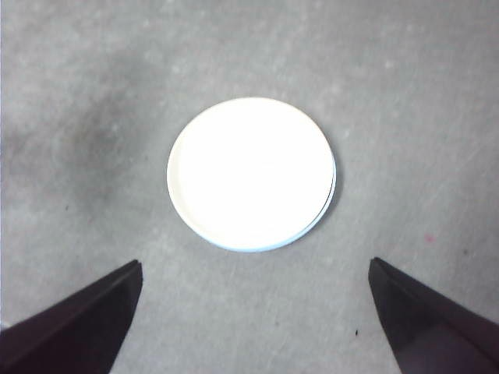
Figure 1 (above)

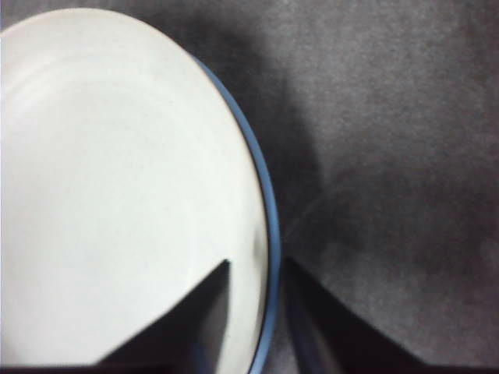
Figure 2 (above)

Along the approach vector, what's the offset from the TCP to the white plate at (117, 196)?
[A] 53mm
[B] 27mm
[A] 53mm
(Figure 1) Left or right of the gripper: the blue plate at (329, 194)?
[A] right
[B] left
[A] right
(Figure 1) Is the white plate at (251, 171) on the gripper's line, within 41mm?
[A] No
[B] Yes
[A] No
